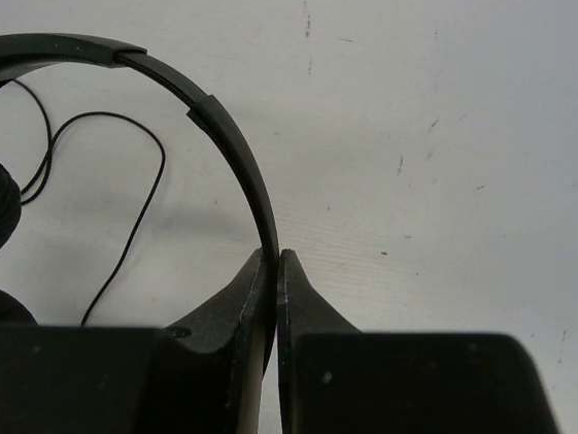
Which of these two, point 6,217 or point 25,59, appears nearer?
point 25,59

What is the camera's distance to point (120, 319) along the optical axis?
0.276 m

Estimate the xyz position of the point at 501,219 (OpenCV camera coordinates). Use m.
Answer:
(0.160, 0.002, 0.302)

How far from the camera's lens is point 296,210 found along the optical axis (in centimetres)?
29.6

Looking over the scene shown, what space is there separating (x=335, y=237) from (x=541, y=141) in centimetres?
18.4

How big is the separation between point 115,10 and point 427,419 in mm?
371

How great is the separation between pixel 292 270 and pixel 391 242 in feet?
0.626

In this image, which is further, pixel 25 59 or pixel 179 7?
pixel 179 7

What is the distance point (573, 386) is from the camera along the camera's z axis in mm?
281

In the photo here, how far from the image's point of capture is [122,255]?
0.931 feet

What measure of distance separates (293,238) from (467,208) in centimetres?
13.4

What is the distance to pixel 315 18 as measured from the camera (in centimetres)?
32.6

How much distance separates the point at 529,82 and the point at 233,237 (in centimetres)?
26.9

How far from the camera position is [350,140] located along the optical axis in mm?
308

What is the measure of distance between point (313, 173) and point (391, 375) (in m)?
0.274

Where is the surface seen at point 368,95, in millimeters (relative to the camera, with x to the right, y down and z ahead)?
(62, -96, 315)

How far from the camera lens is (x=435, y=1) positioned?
335 millimetres

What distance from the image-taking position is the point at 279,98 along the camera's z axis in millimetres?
312

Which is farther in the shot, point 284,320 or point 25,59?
point 25,59

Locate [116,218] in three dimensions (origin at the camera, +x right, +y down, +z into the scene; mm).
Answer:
(-123, 1, 288)

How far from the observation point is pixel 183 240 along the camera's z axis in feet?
0.944

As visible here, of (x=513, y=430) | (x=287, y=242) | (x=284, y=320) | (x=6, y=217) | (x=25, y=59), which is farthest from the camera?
(x=287, y=242)

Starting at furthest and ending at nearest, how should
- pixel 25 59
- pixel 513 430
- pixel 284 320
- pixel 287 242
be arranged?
pixel 287 242 → pixel 25 59 → pixel 284 320 → pixel 513 430
